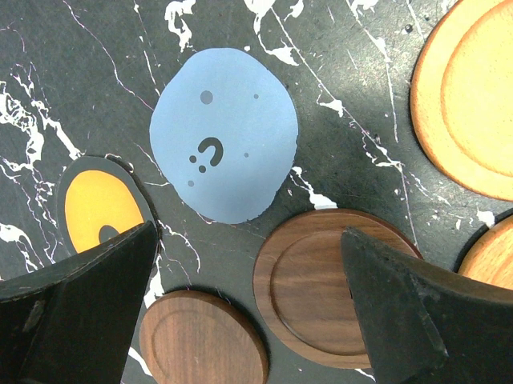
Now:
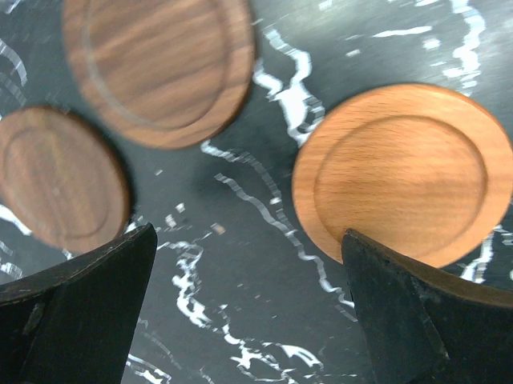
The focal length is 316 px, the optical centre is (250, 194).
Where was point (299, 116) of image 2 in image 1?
hidden
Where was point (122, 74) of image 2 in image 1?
[298, 301]
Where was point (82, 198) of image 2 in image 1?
[221, 372]
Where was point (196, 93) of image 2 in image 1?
hidden
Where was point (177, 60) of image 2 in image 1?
hidden
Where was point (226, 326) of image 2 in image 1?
out of view
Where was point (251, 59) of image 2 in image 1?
hidden
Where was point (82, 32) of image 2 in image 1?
[273, 264]
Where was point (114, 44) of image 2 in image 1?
[299, 279]
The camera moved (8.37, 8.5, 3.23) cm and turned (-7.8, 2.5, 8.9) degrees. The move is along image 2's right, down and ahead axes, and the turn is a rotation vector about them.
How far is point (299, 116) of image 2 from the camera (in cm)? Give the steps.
In image 1: hidden, so can't triangulate
Estimated depth ≈ 13.9 cm
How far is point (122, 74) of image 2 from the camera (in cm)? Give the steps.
In image 1: (298, 301)
Lens distortion: small
With the camera's turn undone = (298, 301) rotated by (7.8, -2.5, -8.9) degrees = (295, 247)
Disparity in x = 295 - 122 = 173 px
Pixels from centre = 295 - 250 = 45 px
Depth = (focal length × move right - pixels from centre × move ahead) / disparity = (316 × 8.37 - 45 × 3.23) / 173 = (2644.92 - 145.35) / 173 = 2499.57 / 173 = 14.4 cm
